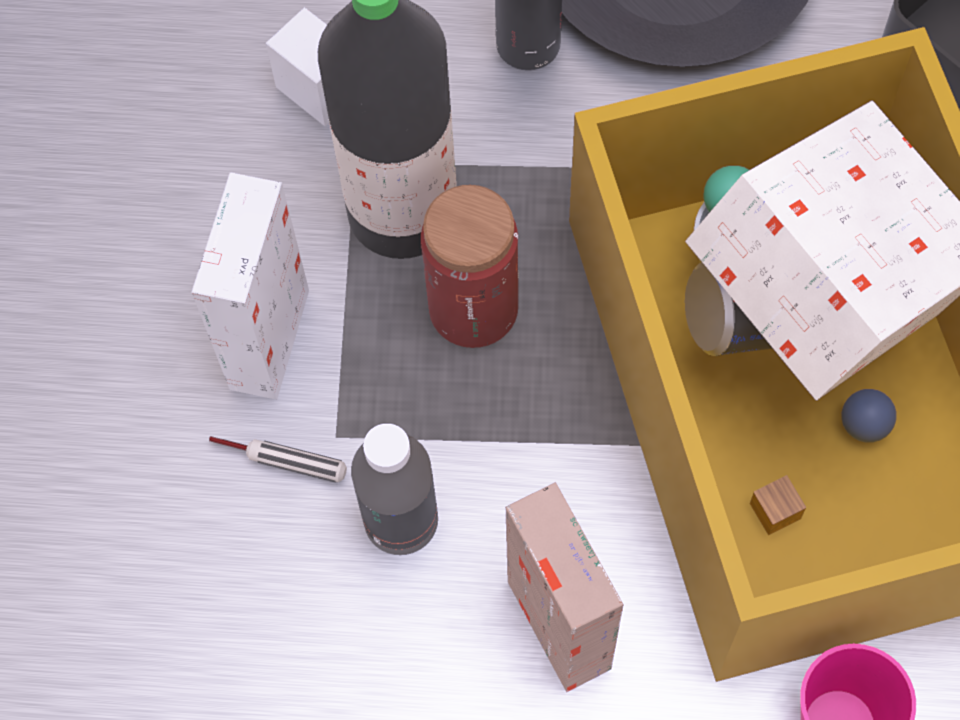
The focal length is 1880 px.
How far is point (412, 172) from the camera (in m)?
1.34
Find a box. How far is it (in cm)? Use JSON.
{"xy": [836, 247], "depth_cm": 119.8}
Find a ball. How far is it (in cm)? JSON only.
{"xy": [869, 415], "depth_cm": 136.7}
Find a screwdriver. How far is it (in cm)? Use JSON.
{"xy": [290, 459], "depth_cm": 139.0}
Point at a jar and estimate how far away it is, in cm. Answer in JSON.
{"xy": [471, 265], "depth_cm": 130.4}
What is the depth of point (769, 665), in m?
1.33
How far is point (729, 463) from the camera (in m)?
1.40
